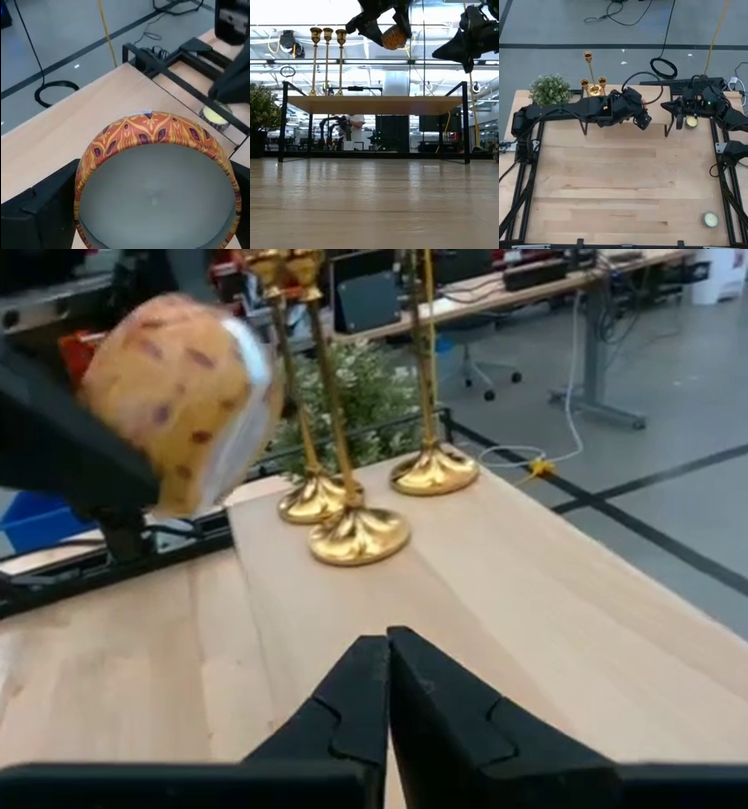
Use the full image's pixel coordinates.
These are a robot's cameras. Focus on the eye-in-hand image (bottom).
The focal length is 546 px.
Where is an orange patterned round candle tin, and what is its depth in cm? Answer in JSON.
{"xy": [180, 400], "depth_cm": 13.6}
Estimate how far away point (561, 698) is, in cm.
22.4
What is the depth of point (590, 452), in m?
2.683
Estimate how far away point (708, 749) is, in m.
0.193
